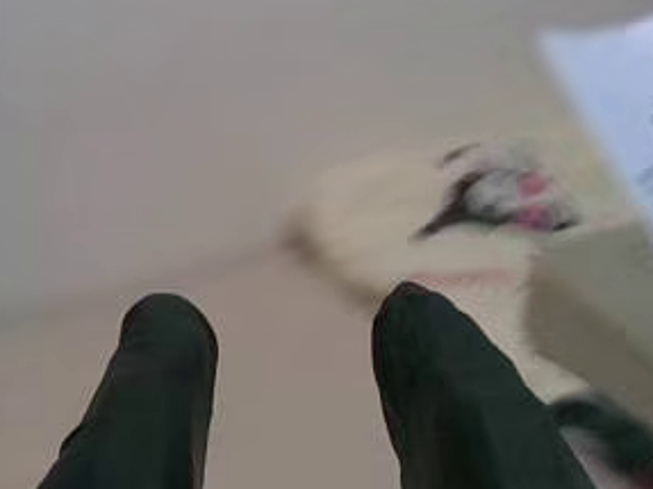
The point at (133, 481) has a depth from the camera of 7 cm.
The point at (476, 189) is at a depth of 107 cm.
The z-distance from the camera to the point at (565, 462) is 8 cm.
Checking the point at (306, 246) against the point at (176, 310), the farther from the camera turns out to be the point at (306, 246).
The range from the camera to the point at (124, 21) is 90 cm.
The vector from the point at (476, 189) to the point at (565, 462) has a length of 101 cm.
